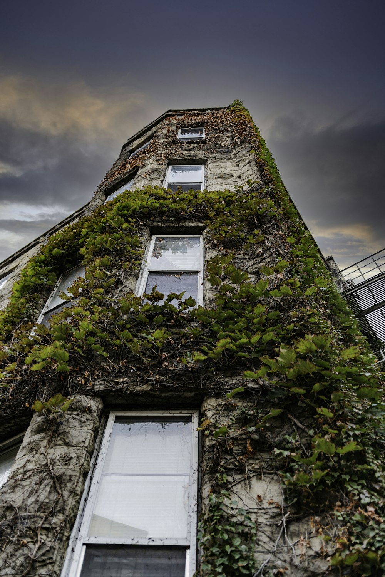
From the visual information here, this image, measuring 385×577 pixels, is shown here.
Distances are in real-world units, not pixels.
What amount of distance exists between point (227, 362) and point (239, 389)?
20.7 inches

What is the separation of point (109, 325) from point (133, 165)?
613cm

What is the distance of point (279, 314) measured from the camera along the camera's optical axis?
3602mm

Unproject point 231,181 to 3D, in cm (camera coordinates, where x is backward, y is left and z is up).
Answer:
(-698, -85, 233)

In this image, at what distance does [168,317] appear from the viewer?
4.11m

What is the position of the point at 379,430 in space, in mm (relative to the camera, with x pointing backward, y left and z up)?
(-2715, -1588, -1206)

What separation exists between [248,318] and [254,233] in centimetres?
178

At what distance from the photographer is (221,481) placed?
2730 mm

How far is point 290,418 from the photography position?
9.65 ft

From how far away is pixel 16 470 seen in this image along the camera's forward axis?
3070 millimetres

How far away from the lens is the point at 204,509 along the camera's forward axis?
270 cm

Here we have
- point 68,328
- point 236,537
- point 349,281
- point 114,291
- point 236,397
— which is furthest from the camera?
point 349,281

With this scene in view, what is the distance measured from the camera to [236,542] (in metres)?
2.37

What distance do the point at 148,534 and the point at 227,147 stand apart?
8.11 m

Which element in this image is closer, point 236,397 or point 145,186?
point 236,397

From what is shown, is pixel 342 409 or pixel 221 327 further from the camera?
pixel 221 327

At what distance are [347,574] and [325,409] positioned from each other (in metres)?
1.02

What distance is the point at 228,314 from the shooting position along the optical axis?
12.3ft

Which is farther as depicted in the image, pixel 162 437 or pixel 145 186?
pixel 145 186

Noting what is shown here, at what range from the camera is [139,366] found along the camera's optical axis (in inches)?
143

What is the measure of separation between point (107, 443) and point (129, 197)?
445 cm

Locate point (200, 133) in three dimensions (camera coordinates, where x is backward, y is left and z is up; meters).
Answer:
(-9.91, -0.24, 4.79)

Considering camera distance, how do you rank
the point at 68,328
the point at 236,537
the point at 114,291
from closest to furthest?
1. the point at 236,537
2. the point at 68,328
3. the point at 114,291
